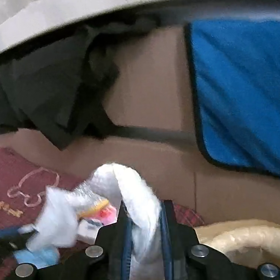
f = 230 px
Which one is closer up, the black cloth at pixel <43, 97> or the white tissue wad at pixel <140, 201>?

white tissue wad

Please give distance of point <135, 139> from point <22, 92>. Measure in millimetres. Digits only.

215

Pick the farther one: point <126, 210> or point <123, 131>.

point <123, 131>

hey which is further back, point <135, 139> or point <243, 137>

point <135, 139>

Tell me if point <25, 221> is nearer to the camera than 800 millimetres. (yes/no)

yes

Is point <22, 92> more than 510 millimetres from where the picture was taken? (yes/no)

no

